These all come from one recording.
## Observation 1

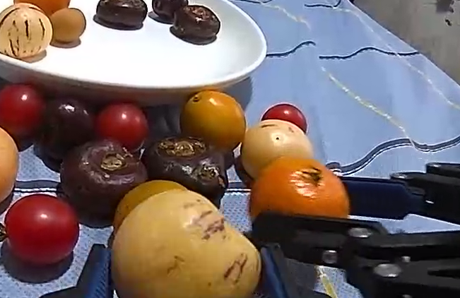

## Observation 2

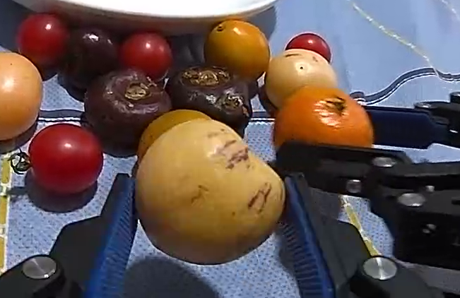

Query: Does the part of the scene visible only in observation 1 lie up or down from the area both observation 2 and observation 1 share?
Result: up
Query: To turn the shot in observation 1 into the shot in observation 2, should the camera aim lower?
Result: yes
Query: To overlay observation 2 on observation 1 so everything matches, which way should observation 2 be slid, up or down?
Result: down
